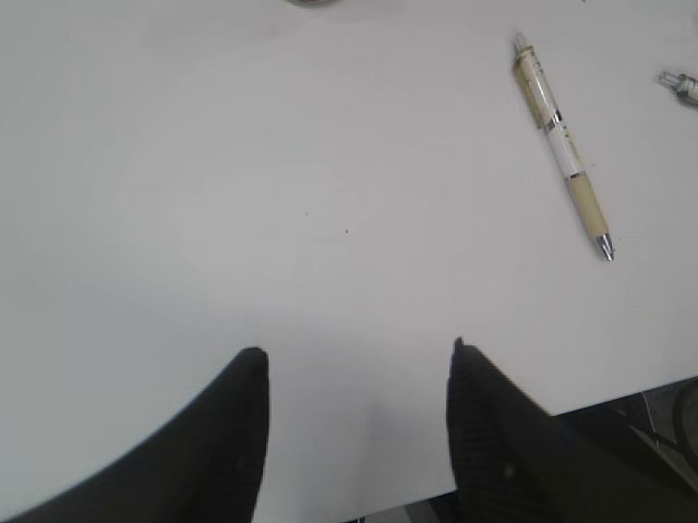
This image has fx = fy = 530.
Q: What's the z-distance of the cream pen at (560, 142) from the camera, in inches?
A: 13 in.
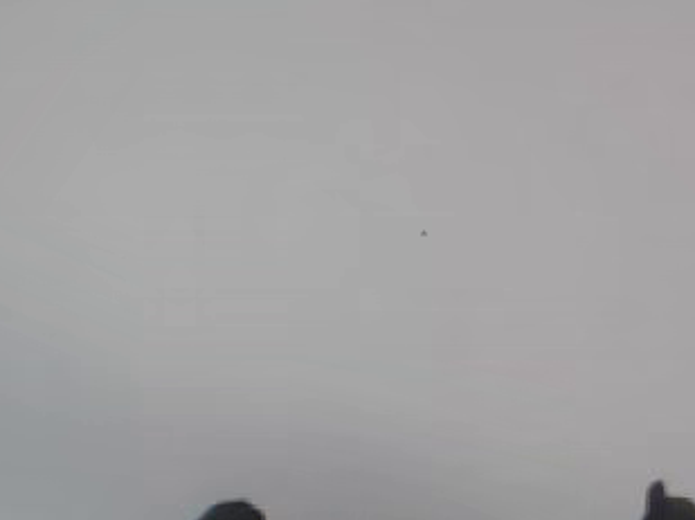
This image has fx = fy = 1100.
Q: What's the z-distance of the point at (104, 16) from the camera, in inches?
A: 12 in.
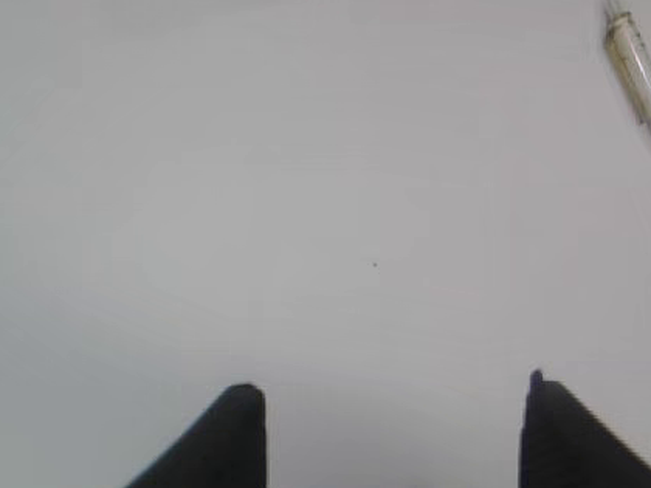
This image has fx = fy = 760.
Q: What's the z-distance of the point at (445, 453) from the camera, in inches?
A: 12 in.
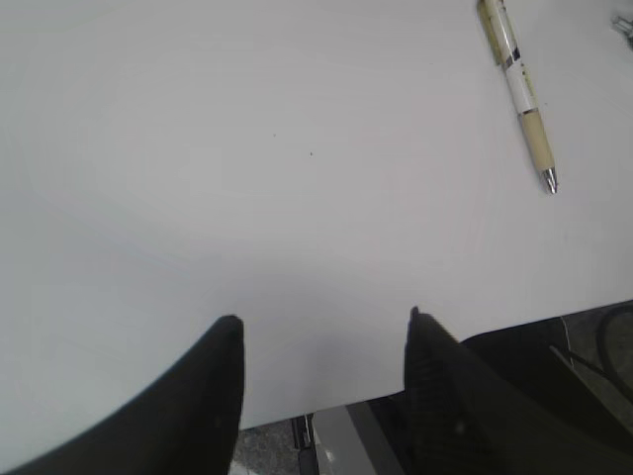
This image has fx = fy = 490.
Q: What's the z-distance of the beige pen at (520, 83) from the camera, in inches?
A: 12 in.
